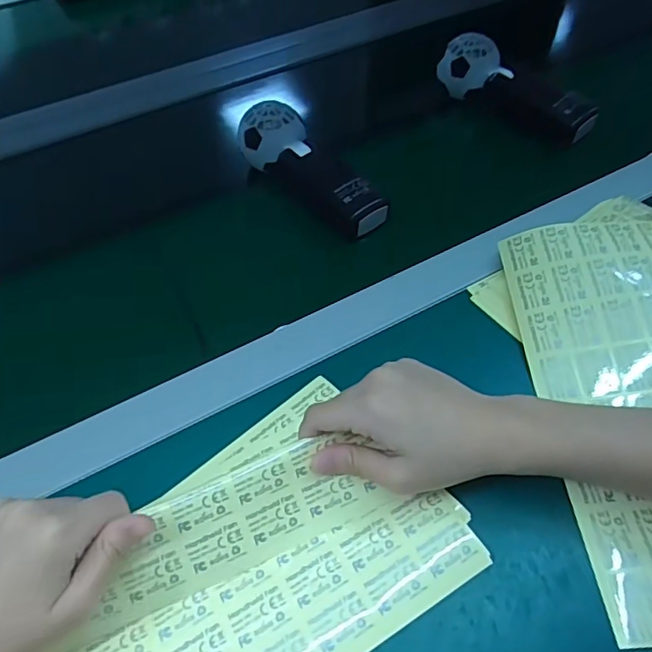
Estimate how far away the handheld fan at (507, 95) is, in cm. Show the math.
Opposite edges: (444, 53), (592, 128)
Real size ~ 16.8 cm
Size in the image = sqrt((592 - 444)**2 + (128 - 53)**2) = 166 px
Focal length ~ 530 px
Depth = focal length * real size / size in the image = 530 * 16.8 / 166 = 53.6 cm
